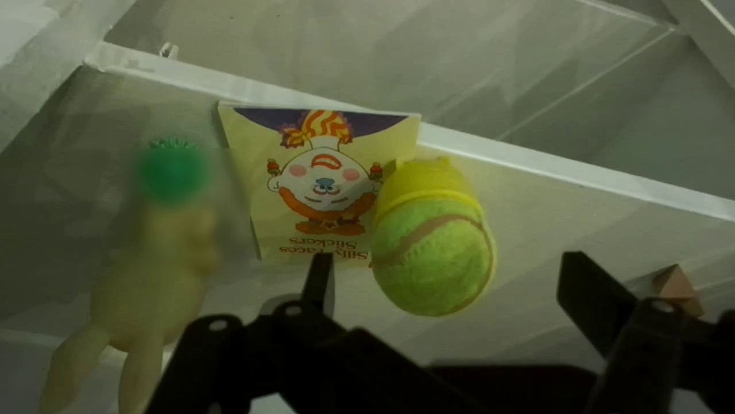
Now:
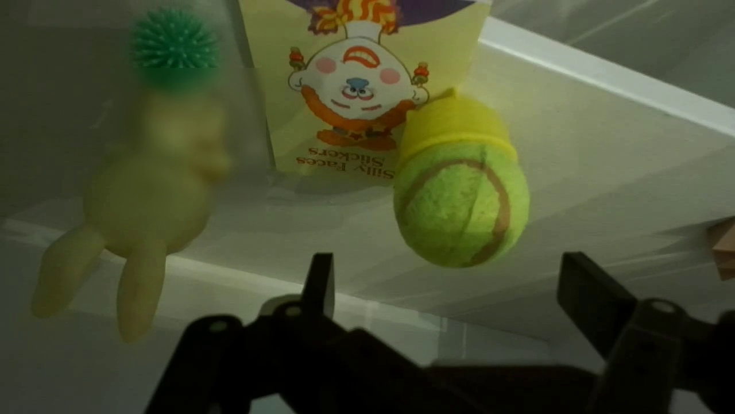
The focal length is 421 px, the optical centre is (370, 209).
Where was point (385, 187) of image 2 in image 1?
[361, 266]
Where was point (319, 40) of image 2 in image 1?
[290, 152]
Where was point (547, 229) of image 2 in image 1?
[514, 293]
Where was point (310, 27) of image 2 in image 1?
[282, 143]
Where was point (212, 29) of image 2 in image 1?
[203, 151]
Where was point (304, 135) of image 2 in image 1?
[284, 228]
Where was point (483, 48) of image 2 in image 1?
[422, 148]
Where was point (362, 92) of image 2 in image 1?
[329, 188]
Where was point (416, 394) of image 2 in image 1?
on the gripper
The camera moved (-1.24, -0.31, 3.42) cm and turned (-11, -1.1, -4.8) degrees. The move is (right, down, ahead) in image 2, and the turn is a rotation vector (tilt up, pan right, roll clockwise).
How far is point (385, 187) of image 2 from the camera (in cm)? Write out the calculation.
Match in image 1: (361, 266)
Lens distortion: small
Corrected for the turn = (361, 266) rotated by (11, 1.1, 4.8) degrees = (368, 184)
Parallax in x = 368 - 385 = -17 px
Pixels from centre = 368 - 370 = -2 px
Depth = (focal length * move right - pixels from centre * move ahead) / parallax = (421 * (-1.24) - (-2) * 3.42) / (-17) = (-522.04 - (-6.84)) / (-17) = -515.2 / (-17) = 30.3 cm
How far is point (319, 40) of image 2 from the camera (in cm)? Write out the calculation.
Match in image 1: (290, 152)
Lens distortion: small
Corrected for the turn = (290, 152) rotated by (11, 1.1, 4.8) degrees = (304, 60)
Parallax in y = 60 - 40 = 20 px
Pixels from centre = 60 - 209 = -149 px
Depth = (focal length * move down - pixels from centre * move ahead) / parallax = (421 * (-0.31) - (-149) * 3.42) / 20 = (-130.51 - (-509.58)) / 20 = 379.07 / 20 = 19.0 cm
